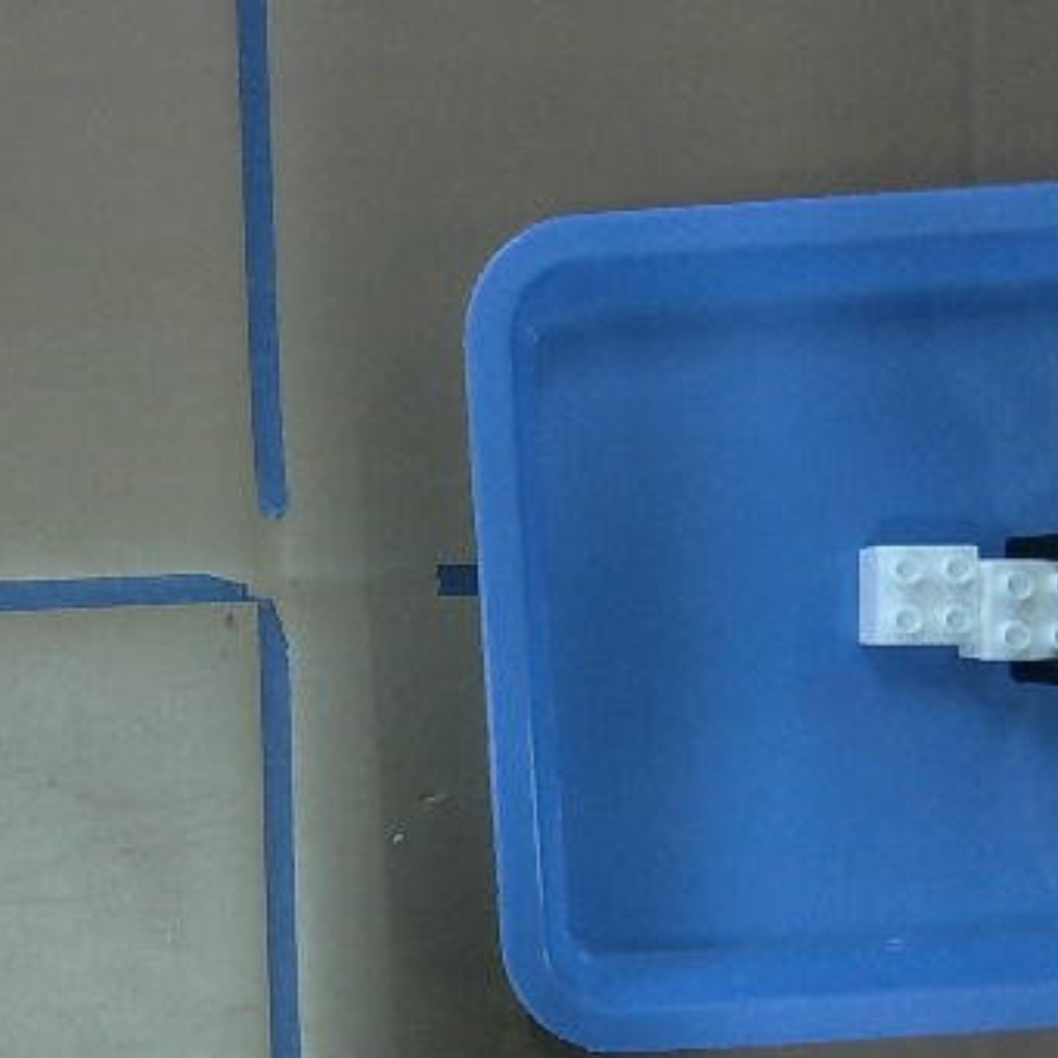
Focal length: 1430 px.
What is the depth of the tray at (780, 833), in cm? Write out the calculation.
Actual size ≈ 26.6 cm
Opposite edges: (868, 195), (922, 1031)
Size in the image = √((922 - 868)² + (1031 - 195)²) = 838 px
Distance from the camera = focal length × actual size / size in the image = 1430 × 26.6 / 838 = 45.4 cm
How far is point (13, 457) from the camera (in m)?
0.491
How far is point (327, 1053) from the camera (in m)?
0.495
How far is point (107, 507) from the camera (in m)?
0.491
